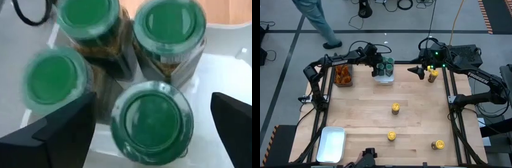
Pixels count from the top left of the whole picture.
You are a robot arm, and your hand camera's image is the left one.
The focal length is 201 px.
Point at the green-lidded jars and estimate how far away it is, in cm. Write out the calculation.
Location: (150, 116)
Edge pixels: (152, 81), (152, 165)
Size in pixels = 165 − 81 = 84 px
Real size ≈ 4.2 cm
Distance from the camera = focal length × real size ÷ size in pixels = 201 × 4.2 ÷ 84 = 10.1 cm
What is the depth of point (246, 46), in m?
0.193
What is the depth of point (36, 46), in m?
1.250
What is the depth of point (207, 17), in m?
0.241
